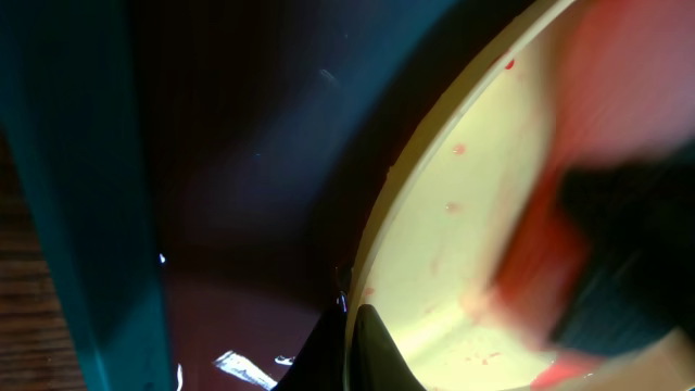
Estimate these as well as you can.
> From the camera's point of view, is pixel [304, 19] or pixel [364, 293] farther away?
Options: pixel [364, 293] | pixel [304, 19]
pixel [364, 293]
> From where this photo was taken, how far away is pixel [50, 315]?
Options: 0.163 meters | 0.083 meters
0.083 meters
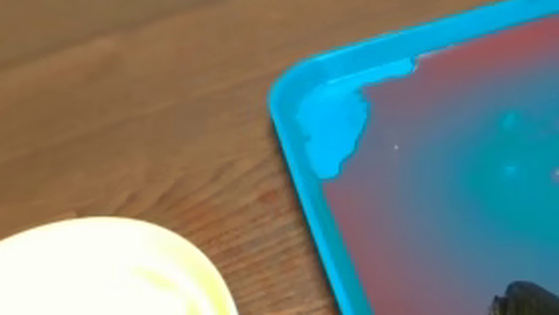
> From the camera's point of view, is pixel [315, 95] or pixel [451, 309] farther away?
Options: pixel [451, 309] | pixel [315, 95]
pixel [315, 95]
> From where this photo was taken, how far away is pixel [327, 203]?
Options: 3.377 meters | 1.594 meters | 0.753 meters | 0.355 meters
0.355 meters
